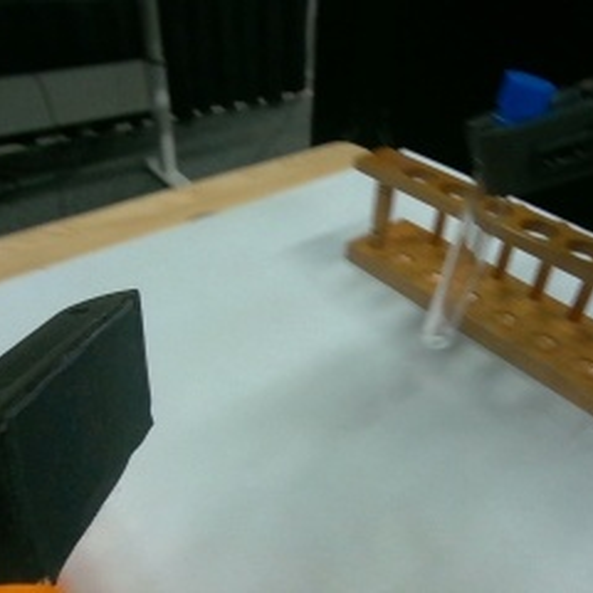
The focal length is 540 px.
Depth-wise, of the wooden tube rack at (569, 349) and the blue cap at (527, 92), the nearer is the blue cap.
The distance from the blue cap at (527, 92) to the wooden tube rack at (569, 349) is 20.5 cm.
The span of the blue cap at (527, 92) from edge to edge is 1.7 cm.
